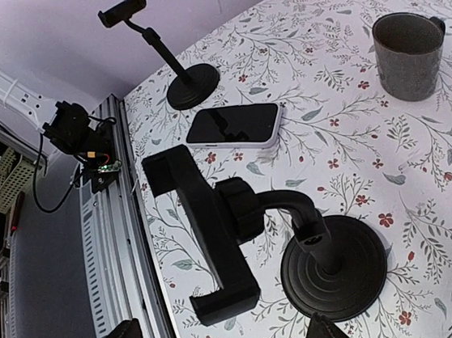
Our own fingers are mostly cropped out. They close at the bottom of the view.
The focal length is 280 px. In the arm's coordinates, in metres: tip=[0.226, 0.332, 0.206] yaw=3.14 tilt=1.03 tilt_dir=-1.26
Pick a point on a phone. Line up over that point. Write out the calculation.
Phone: at (239, 125)
Where the gripper would land: (223, 333)
Offset right in the picture ≈ -0.059 m (measured parallel to the ground, though from here the point appears right of the landing spot)
Offset up in the picture ≈ 0.277 m
Picture right, in the arm's axes = (cos(yaw), sin(yaw)) = (cos(3.14), sin(3.14)) = (-1.000, 0.002)
Picture up, in the arm's axes = (-sin(yaw), cos(yaw)) = (-0.002, -1.000)
Move = offset right · picture right + offset up · picture up = -0.059 · (-1.000, 0.002) + 0.277 · (-0.002, -1.000) = (0.058, -0.277) m
Target = tip + move = (0.226, 0.332) + (0.058, -0.277) = (0.284, 0.055) m
Distance to move = √(0.058² + (-0.277)²) = 0.283 m
Lined up already (within 0.02 m)? 0.283 ≥ 0.02, so no
